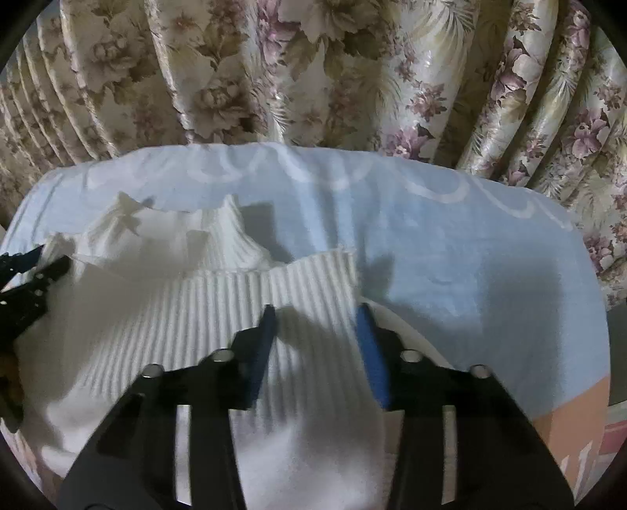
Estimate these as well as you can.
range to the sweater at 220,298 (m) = 0.13
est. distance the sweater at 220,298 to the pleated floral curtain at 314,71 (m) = 0.32
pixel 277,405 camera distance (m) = 0.10
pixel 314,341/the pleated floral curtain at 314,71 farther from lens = pleated floral curtain at 314,71
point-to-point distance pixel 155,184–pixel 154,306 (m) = 0.13
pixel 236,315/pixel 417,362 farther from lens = pixel 236,315
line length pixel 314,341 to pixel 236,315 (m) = 0.05
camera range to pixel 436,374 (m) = 0.06
